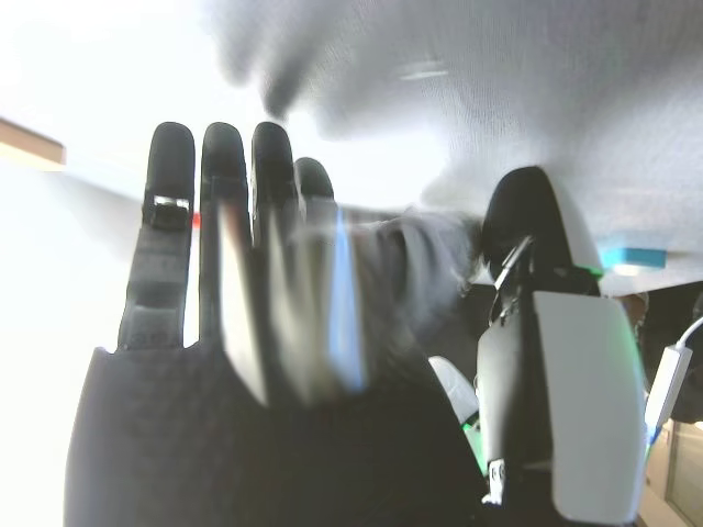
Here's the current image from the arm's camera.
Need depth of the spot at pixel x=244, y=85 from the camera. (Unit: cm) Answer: 13 centimetres
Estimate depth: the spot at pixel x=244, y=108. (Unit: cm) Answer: 14 centimetres
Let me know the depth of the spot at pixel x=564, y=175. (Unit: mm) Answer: 169 millimetres
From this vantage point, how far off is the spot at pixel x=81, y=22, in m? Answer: 0.10 metres
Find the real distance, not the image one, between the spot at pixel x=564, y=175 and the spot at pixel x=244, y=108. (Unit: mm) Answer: 153 millimetres
